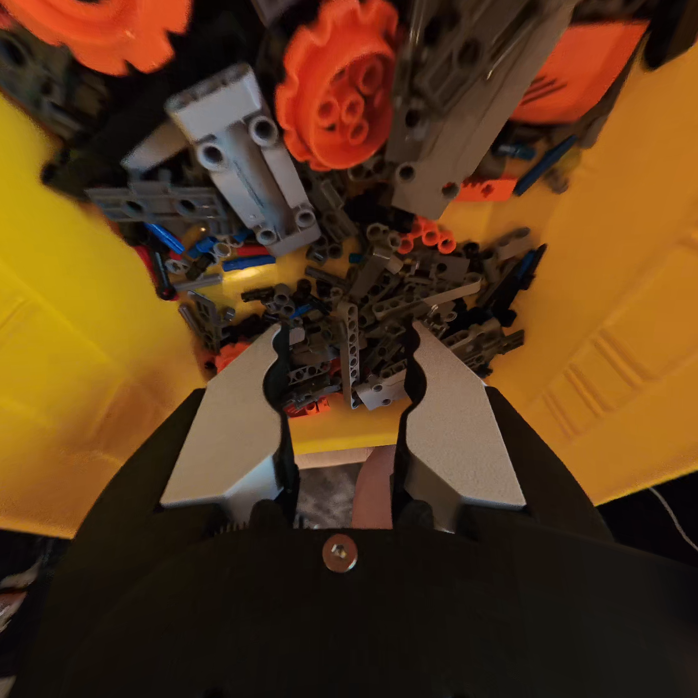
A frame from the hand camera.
Depth of the point at column 612, row 239 minus depth of the point at column 464, row 543, in mm?
Answer:
57 millimeters behind.
Where along the depth axis is the point at column 244, row 658, counting from the camera, in mm?
Answer:
I'd estimate 40 millimeters.
what depth is the point at column 669, row 176 at
[mm]
Answer:
Somewhere near 89 millimeters.
